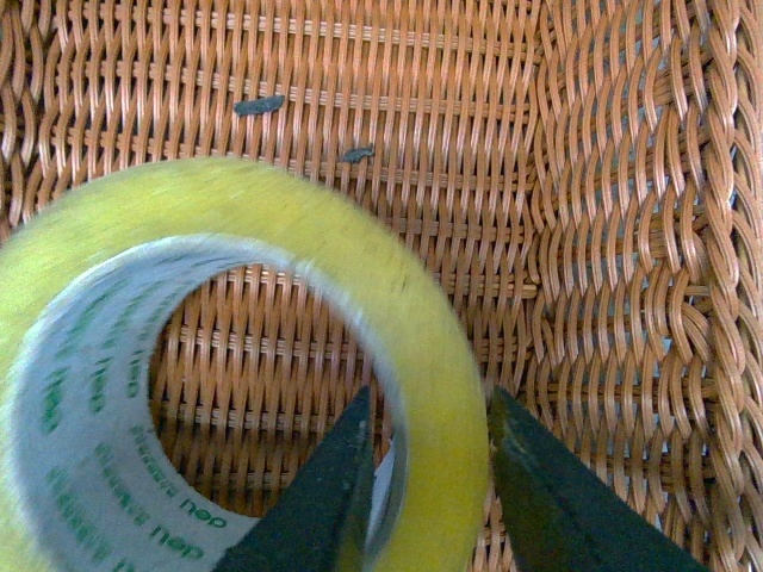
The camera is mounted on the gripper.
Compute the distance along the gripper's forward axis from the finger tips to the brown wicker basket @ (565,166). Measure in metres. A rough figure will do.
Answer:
0.08 metres
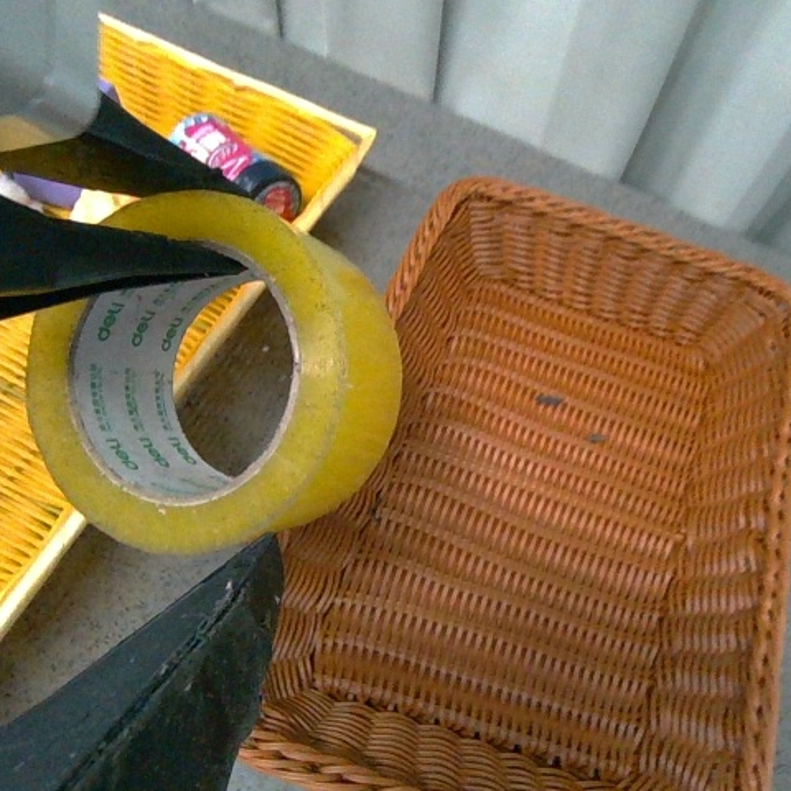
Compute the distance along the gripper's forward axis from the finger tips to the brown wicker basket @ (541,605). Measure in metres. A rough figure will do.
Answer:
0.17 metres
